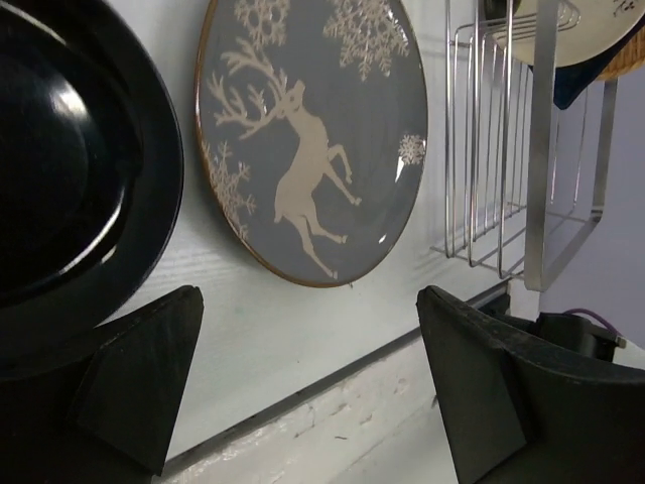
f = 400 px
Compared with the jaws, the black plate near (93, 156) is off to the left.
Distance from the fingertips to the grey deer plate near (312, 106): 14.5 centimeters.
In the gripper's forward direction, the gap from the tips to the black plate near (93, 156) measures 4.8 centimeters.
